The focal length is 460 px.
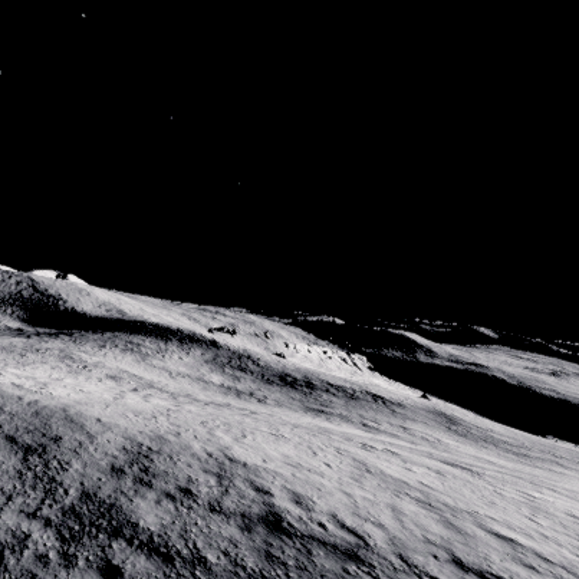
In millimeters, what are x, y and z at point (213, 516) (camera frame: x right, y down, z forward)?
(-1748, 5184, 9858)

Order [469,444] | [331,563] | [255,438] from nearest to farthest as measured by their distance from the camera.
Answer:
[331,563] → [255,438] → [469,444]

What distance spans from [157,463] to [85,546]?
13.7ft

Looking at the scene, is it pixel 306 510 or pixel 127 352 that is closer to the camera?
pixel 306 510

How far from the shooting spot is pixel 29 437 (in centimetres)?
1155

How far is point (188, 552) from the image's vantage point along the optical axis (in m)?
8.37

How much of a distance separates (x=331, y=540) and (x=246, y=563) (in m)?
2.43

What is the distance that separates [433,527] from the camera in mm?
12207

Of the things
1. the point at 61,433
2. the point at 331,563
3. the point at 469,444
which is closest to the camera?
the point at 331,563

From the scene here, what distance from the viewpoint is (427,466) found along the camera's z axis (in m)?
20.2

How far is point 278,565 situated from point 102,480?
4594mm

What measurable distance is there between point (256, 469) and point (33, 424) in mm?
6755

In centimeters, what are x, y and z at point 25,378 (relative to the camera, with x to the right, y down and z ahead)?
(-1221, 421, 1950)

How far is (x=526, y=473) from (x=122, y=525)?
38.9 meters

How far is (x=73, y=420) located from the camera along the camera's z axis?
1362 centimetres

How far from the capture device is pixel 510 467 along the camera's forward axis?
1619 inches

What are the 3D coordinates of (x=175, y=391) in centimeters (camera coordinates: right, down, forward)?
(-1067, 973, 4094)

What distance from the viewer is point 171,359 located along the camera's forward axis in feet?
215

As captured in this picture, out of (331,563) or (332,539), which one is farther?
(332,539)

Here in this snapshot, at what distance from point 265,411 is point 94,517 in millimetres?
32233

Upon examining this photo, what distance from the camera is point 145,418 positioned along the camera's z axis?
53.7 feet

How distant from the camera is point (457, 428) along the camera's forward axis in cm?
5825

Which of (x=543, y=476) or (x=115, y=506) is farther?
(x=543, y=476)
